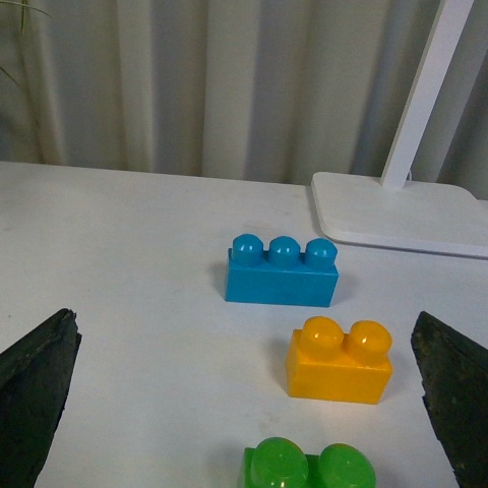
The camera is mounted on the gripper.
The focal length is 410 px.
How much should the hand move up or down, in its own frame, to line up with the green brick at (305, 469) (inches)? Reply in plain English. A correction of 4.8 inches down.
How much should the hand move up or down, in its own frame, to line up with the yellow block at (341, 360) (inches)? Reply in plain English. A correction of 5.2 inches down.
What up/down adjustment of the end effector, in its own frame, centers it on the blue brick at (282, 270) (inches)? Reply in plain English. It's 4.9 inches down.
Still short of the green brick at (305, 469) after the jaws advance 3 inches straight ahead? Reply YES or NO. NO.
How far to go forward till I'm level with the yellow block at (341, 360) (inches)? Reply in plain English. It's 4.6 inches.
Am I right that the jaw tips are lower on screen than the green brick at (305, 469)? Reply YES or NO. NO.
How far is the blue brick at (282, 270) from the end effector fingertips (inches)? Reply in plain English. It's 10.0 inches.
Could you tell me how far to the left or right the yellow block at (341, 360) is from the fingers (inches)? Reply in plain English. My estimate is 3.2 inches right.
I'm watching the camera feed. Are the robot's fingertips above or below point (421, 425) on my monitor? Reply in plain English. The robot's fingertips appear above point (421, 425) in the image.
